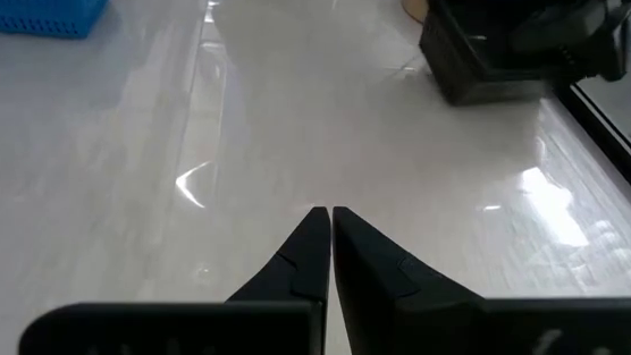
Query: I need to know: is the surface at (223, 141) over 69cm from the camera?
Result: No
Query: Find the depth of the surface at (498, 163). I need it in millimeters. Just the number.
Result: 326
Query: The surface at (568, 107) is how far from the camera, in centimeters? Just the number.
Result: 40.3
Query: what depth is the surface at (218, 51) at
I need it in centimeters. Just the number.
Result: 36.6
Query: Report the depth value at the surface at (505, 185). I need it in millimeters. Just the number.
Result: 309
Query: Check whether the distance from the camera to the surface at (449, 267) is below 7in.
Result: No
